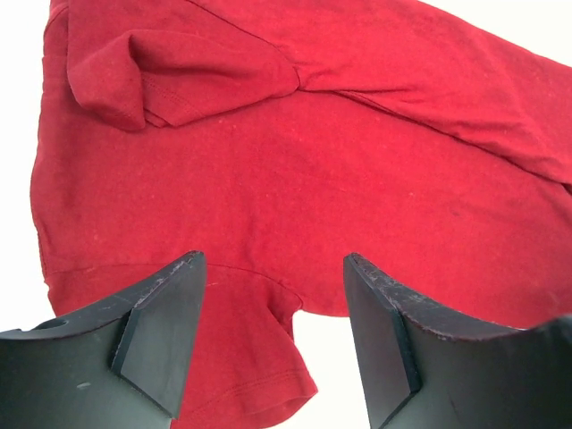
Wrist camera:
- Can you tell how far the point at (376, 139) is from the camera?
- The point at (376, 139) sits about 35.7cm away.
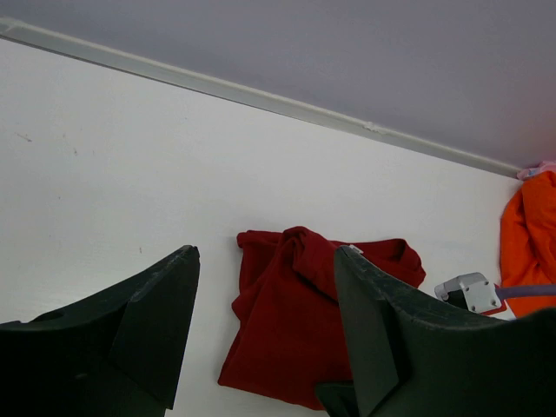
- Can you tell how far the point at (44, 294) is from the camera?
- The point at (44, 294) sits about 34.4cm away.
